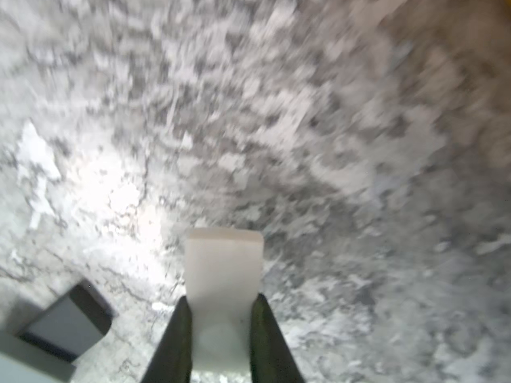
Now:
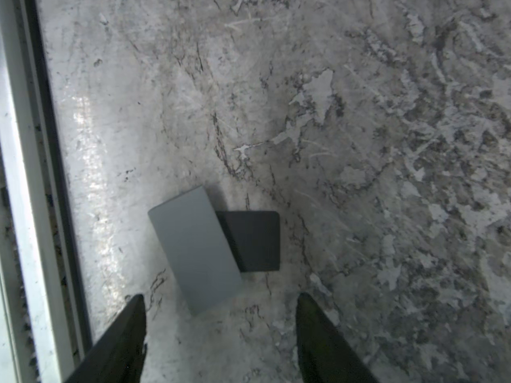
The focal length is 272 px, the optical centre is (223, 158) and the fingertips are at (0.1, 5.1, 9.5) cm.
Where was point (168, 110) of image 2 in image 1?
out of view
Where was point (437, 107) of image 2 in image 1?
[156, 59]
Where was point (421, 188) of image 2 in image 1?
[198, 153]
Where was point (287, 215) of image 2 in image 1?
[93, 276]
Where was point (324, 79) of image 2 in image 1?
[29, 134]
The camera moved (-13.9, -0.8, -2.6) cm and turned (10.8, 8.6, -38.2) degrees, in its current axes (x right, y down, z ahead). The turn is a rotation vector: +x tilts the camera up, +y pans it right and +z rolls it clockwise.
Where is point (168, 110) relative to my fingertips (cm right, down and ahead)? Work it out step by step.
In image 1: out of view, so can't triangulate
Depth by eye ≈ 13.1 cm
Right of the camera = (x - centre x) · depth / focal length = (168 - 223) · 13.1 / 272 = -2.6 cm
Down from the camera = (y - centre y) · depth / focal length = (110 - 158) · 13.1 / 272 = -2.3 cm
From the fingertips = (right, down, depth) - fingertips = (-2.6, -2.3, 13.1) - (0.1, 5.1, 9.5) = (-2.7, -7.4, 3.6) cm
Between the fingers? no
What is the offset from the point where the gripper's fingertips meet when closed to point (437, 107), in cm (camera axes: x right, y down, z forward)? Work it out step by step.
In image 1: (156, 59)
Lens distortion: small
With the camera's turn undone = (156, 59) rotated by (-10.8, -8.6, 38.2) degrees = (178, 77)
Parallax in x = 178 - 437 = -259 px
Pixels from centre = 178 - 223 = -45 px
Depth = (focal length · move right - pixels from centre · move ahead) / parallax = (272 · (-13.9) - (-45) · (-2.6)) / (-259) = (-3780.8 - 117) / (-259) = -3897.8 / (-259) = 15.0 cm
Right of the camera ≈ 11.9 cm
Down from the camera ≈ -2.7 cm
From the fingertips = (right, down, depth) - fingertips = (11.9, -2.7, 15.0) - (0.1, 5.1, 9.5) = (11.8, -7.8, 5.5) cm
Between the fingers? no
